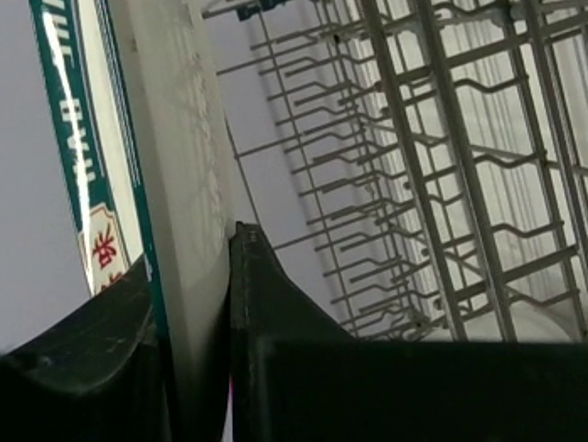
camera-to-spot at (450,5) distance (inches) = 17
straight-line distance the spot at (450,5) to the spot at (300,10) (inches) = 10
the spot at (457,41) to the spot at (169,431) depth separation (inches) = 15
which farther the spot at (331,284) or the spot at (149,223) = spot at (331,284)
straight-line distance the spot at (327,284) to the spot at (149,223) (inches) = 26
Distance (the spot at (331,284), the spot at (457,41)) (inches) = 13
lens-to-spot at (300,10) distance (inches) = 26
